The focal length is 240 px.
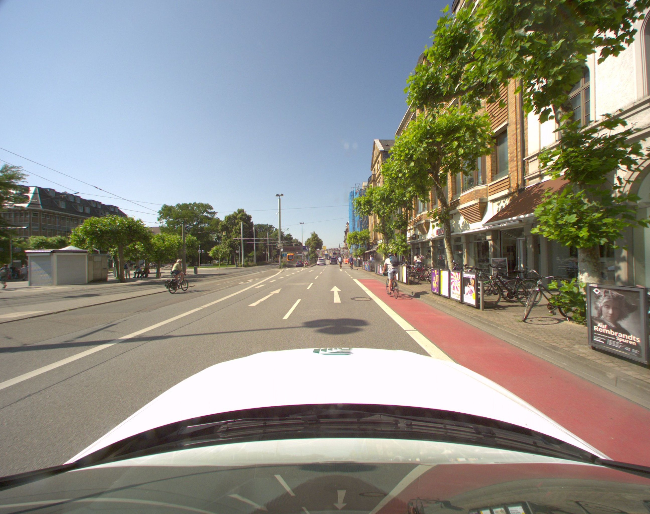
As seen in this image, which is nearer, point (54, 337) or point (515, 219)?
point (54, 337)

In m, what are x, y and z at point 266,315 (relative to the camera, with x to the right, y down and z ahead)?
(-1.81, 1.68, 6.96)

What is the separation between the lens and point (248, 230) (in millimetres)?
64214

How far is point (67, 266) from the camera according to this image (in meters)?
19.3

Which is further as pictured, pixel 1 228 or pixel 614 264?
pixel 1 228

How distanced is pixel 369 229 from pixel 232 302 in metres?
40.5

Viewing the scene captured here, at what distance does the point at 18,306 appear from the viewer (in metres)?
11.0

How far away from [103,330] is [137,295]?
8282 millimetres

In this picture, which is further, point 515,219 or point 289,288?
point 289,288

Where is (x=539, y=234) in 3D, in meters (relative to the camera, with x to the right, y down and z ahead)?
(4.68, -0.46, 5.43)

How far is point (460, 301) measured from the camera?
24.0 feet

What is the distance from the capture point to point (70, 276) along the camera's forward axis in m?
19.4

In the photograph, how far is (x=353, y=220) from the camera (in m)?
60.7

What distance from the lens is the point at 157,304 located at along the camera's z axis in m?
10.1

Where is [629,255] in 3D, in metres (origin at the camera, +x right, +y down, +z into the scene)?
(8.61, 0.01, 6.98)

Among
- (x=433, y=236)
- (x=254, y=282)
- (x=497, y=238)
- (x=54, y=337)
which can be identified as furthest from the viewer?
(x=433, y=236)

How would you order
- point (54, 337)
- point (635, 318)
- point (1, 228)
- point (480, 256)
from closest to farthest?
point (635, 318)
point (54, 337)
point (480, 256)
point (1, 228)

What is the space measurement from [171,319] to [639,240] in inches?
535

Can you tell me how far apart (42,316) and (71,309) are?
1.07 meters

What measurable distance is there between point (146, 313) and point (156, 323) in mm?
2244

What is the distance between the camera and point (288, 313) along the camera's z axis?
282 inches

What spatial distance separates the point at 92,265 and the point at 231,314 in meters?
21.4

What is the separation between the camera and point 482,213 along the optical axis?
13.2m
